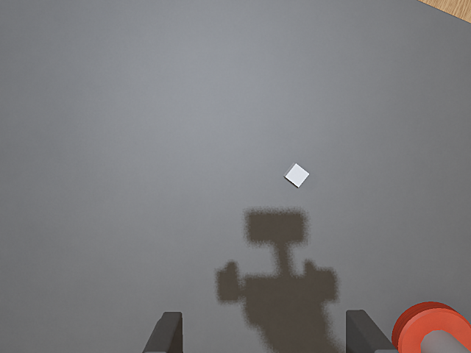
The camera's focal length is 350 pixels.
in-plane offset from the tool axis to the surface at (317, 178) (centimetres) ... right: 8.1 and up: 5.1
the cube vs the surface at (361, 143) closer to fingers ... cube
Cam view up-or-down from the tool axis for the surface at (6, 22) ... up
